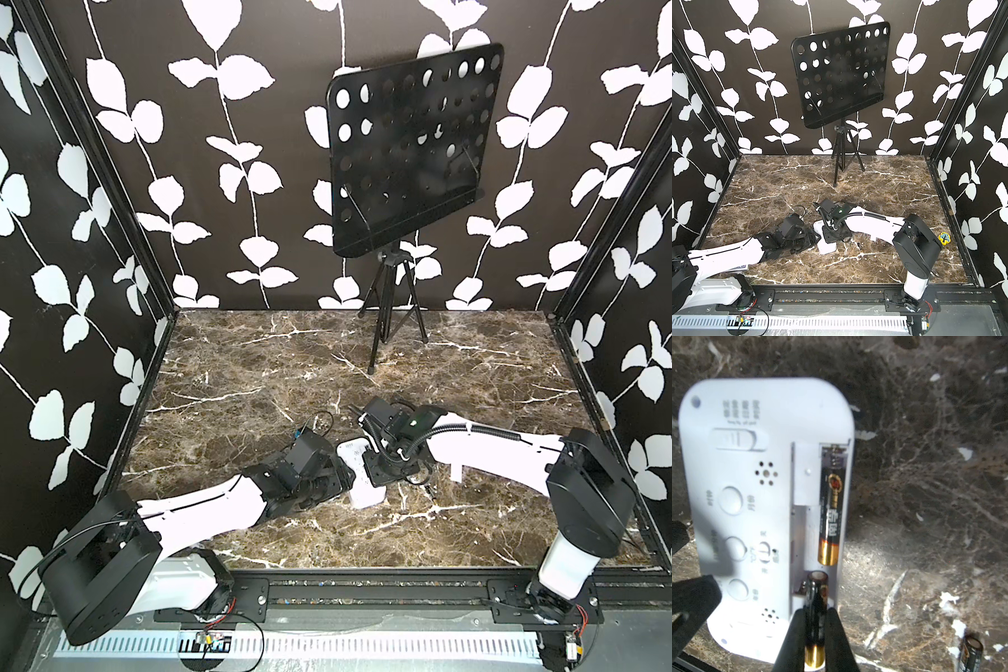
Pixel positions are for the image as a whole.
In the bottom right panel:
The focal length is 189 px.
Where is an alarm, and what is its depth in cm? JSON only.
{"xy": [751, 467], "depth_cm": 7.9}
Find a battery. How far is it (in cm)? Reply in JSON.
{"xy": [816, 593], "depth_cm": 8.6}
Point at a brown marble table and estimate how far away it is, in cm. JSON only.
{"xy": [954, 482], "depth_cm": 10.8}
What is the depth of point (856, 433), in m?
0.111
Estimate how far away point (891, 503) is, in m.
0.118
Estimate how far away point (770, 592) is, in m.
0.096
